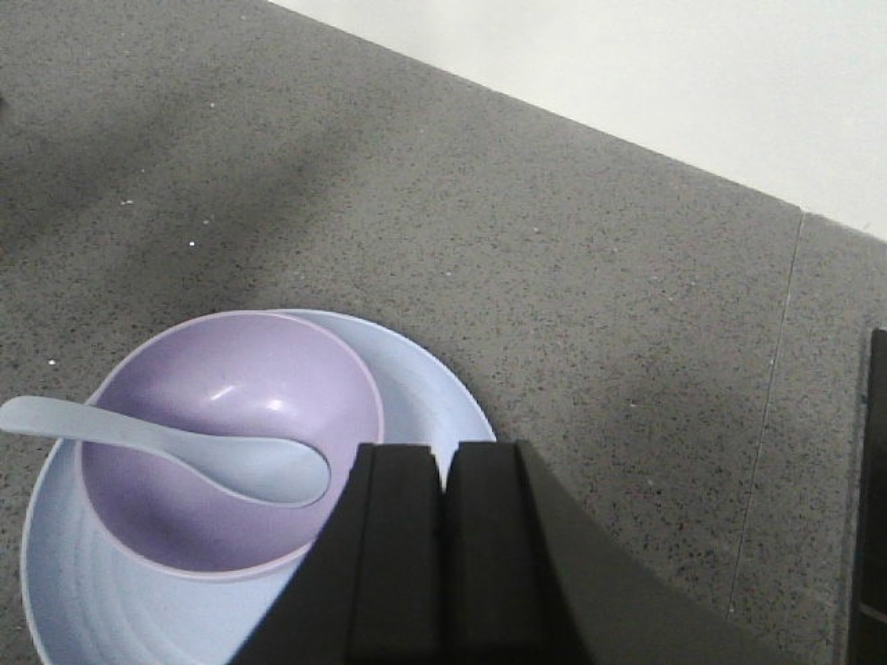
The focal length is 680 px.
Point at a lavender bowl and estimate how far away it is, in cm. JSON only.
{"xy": [229, 373], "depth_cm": 36.4}
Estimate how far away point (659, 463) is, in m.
0.402
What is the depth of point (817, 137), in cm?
52.4
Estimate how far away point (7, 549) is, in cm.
32.6
